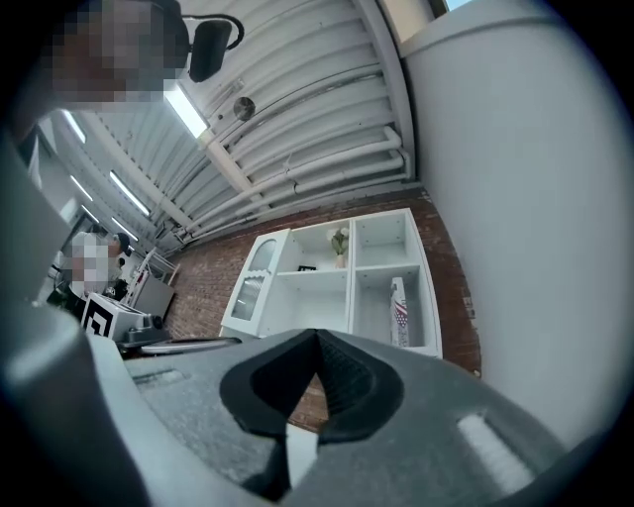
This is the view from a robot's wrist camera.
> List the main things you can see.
Gripper jaws, white cabinet, small plant, patterned box-like item, ceiling pipes, lights, people.
> nearer the camera? the point @ (352, 260) or the point @ (400, 311)
The point @ (400, 311), it seems.
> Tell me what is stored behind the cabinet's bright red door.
The cabinet's door is white, not red.
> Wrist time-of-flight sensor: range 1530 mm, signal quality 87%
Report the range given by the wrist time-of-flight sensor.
1530 mm
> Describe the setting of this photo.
An indoor workspace with a brick wall and exposed pipes.
> Report the point-to-point distance between the point @ (400, 311) and point (221, 183). Report lengths in cm.
It's about 264 cm.
